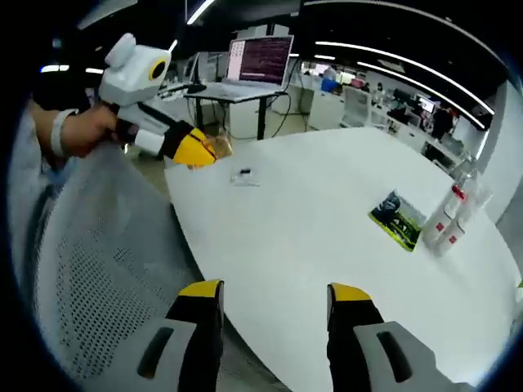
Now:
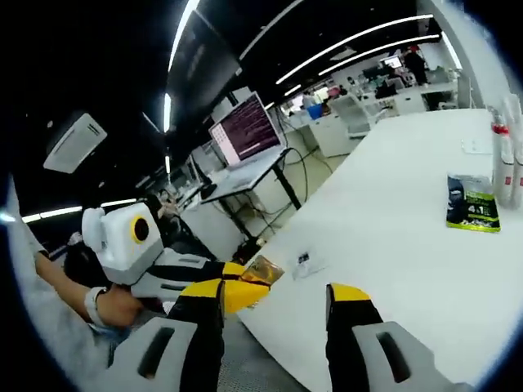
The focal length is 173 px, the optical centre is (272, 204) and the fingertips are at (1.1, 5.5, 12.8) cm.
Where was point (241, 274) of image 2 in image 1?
[203, 140]
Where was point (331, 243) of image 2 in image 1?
[272, 172]
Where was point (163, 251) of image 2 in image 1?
[154, 99]
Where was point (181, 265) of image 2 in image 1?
[163, 112]
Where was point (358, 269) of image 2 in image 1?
[281, 204]
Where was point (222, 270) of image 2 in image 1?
[190, 131]
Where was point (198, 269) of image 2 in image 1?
[175, 121]
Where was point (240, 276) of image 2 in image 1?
[202, 141]
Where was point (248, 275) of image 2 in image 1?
[207, 143]
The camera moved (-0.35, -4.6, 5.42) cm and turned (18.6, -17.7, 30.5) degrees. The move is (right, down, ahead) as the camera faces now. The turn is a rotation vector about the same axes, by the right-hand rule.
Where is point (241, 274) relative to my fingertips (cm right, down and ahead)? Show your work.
Same point in image 1: (203, 140)
Lens distortion: too large to triangulate
Depth by eye ~ 14.9 cm
Right of the camera ~ -2.9 cm
Down from the camera ~ 6.5 cm
Offset = (right, down, depth) - fingertips = (-2.9, 6.5, 14.9) - (1.1, 5.5, 12.8) = (-4.0, 1.0, 2.1) cm
Between the fingers? no
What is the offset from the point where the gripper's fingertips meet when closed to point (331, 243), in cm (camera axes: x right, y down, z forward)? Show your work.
Same point in image 1: (272, 172)
Lens distortion: too large to triangulate
Depth by eye ~ 30.1 cm
Right of the camera ~ 10.8 cm
Down from the camera ~ 7.2 cm
Offset = (right, down, depth) - fingertips = (10.8, 7.2, 30.1) - (1.1, 5.5, 12.8) = (9.7, 1.7, 17.3) cm
Between the fingers? no
